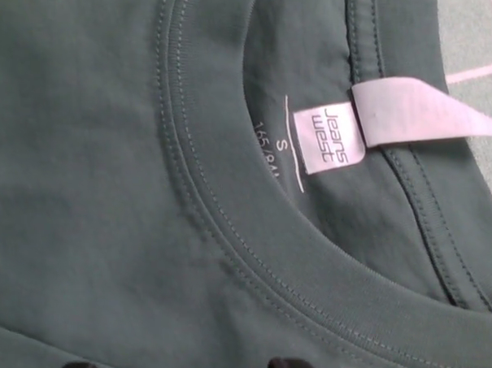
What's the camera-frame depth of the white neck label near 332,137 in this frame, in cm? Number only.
23.3
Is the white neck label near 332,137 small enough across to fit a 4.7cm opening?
Yes
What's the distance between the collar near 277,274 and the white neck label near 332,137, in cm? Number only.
4.7
